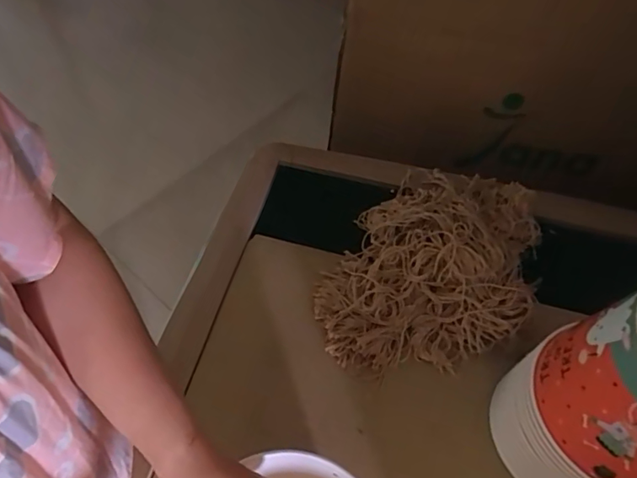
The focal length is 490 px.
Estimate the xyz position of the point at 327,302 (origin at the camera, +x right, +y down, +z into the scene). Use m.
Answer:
(0.009, 0.078, 0.604)

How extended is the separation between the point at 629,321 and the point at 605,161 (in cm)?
51.9

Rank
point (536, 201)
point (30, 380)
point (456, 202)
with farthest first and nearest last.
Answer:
point (536, 201) > point (456, 202) > point (30, 380)

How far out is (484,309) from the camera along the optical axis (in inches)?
22.22

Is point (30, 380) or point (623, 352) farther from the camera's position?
point (623, 352)

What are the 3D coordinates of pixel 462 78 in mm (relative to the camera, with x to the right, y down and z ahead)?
(222, -250, 809)

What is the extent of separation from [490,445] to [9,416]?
0.46m

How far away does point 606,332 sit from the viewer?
1.295 feet

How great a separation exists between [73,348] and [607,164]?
802 millimetres

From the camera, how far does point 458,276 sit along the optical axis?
1.859 feet

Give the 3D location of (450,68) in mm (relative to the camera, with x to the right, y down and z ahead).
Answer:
(199, -260, 788)

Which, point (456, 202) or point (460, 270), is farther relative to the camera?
point (456, 202)

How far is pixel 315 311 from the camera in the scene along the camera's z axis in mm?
610

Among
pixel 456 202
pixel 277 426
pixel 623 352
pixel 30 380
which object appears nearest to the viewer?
pixel 30 380

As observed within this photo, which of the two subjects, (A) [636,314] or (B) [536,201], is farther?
(B) [536,201]

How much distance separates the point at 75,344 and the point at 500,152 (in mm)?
679

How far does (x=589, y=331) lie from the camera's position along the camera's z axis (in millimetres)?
417

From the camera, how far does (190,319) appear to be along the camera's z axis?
1.992 ft

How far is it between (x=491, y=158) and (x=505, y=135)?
43 millimetres

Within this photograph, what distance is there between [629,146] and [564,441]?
544 mm

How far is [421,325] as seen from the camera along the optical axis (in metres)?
0.59

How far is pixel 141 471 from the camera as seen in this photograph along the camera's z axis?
48.4 centimetres

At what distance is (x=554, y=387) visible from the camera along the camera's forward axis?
43.8 cm
